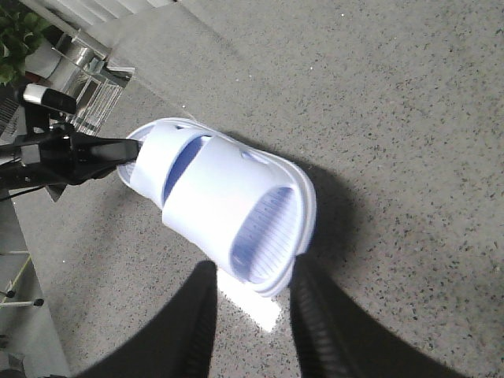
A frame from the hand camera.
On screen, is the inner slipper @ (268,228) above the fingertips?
yes

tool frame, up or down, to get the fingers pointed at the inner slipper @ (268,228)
down

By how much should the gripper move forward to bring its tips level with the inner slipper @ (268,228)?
about 16.2 centimetres

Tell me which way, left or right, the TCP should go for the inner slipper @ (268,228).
right

